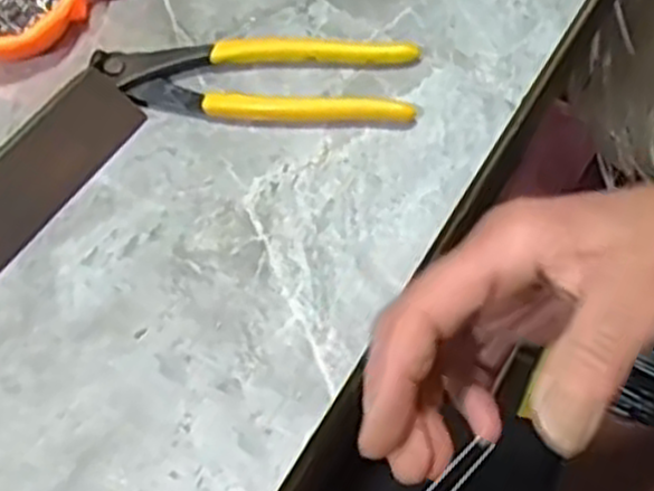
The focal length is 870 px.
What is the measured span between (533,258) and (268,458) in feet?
0.48

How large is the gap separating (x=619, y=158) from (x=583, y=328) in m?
0.93

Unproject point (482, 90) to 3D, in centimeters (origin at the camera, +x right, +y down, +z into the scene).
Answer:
(8.0, -8.0, 43.6)

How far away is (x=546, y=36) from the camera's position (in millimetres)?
451

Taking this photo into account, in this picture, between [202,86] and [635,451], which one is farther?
[635,451]

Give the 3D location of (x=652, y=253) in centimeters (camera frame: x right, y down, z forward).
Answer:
(10.6, 0.3, 27.5)

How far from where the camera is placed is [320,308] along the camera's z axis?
39.3 centimetres

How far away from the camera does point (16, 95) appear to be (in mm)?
473

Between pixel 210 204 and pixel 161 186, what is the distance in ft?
0.09

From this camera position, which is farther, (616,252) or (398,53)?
(398,53)

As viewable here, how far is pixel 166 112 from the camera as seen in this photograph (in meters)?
0.45

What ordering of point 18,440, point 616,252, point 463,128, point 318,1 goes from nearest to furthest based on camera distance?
point 616,252 < point 18,440 < point 463,128 < point 318,1

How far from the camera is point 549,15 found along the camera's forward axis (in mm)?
457

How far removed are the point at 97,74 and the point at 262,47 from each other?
8.3 cm

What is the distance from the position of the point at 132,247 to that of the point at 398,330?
0.18 metres

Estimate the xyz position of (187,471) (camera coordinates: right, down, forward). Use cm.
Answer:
(-5.5, 9.0, 36.9)

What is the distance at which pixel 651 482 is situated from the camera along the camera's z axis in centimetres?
50.4

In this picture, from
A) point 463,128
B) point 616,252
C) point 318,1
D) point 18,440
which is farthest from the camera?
point 318,1

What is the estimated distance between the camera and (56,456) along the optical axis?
0.38m

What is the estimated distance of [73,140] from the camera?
1.463 feet

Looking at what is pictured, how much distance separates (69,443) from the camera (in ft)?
1.25

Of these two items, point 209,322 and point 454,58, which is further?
point 454,58
